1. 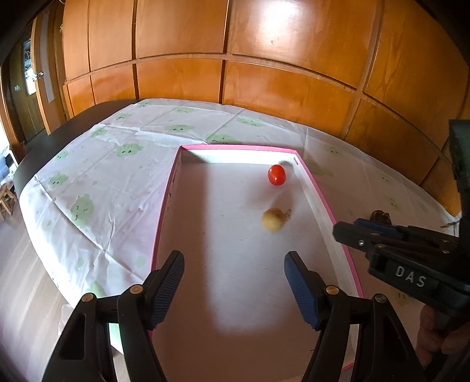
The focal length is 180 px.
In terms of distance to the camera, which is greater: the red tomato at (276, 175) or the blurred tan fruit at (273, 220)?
The more distant is the red tomato.
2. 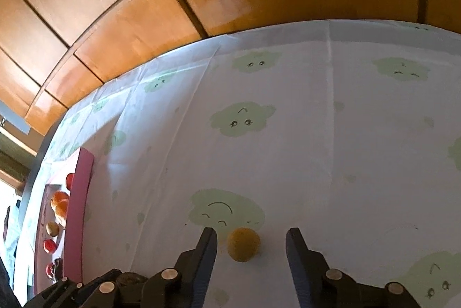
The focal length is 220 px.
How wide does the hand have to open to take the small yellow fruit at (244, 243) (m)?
About 0.02 m, judging by the image.
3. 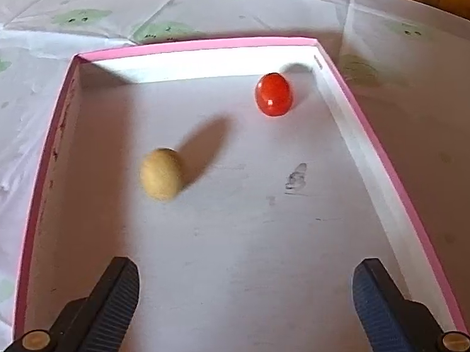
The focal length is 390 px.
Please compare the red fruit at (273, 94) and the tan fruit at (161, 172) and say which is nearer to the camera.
The tan fruit is closer to the camera.
